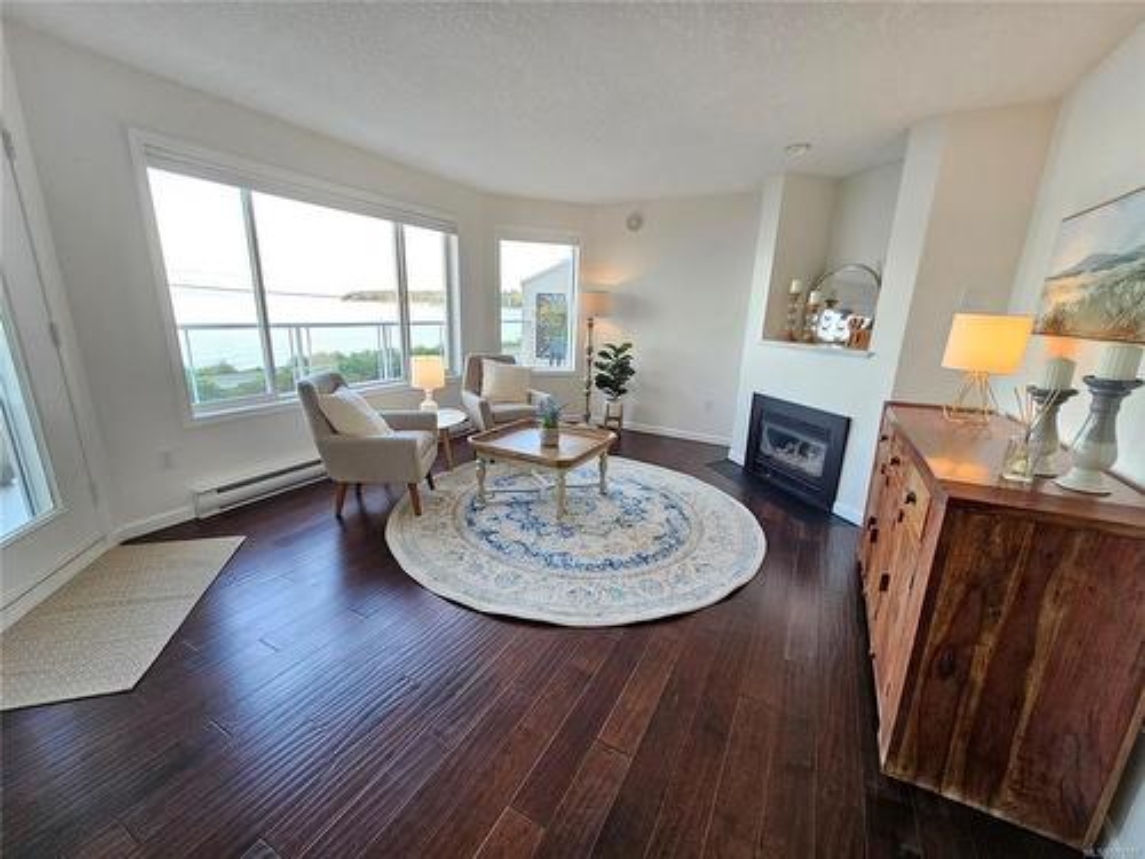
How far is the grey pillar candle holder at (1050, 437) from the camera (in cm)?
141.5
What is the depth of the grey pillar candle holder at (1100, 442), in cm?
129.0
